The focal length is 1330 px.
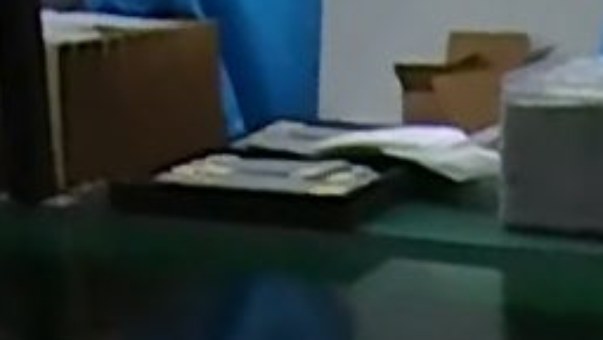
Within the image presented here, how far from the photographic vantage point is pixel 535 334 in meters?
1.431

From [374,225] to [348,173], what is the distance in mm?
85

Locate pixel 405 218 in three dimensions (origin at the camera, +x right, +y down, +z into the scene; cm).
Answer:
(12.0, 5.6, 153.3)

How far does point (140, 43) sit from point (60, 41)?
147 mm

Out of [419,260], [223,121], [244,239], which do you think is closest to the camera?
[419,260]

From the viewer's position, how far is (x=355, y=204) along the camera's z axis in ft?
5.079

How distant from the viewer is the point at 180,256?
1675 millimetres

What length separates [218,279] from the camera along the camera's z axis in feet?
5.765

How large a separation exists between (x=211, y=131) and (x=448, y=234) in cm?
59.8

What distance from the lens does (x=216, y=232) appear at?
166.7cm

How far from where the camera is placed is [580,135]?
4.566 ft

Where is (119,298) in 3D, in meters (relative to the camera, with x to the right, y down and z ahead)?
(-0.226, 0.160, 1.661)

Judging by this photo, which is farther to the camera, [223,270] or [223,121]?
[223,121]

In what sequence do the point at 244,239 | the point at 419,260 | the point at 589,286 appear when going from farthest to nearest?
1. the point at 244,239
2. the point at 419,260
3. the point at 589,286

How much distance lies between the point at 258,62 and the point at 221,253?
20.02 inches

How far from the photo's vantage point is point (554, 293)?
139.1 cm

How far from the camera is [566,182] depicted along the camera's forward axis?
1416 millimetres

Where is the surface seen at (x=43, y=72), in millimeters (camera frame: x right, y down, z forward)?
(-331, -126, 1728)

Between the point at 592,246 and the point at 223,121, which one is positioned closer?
the point at 592,246

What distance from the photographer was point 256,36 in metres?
2.101

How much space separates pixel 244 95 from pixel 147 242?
1.819 feet

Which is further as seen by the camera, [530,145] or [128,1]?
[128,1]

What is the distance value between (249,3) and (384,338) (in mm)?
665
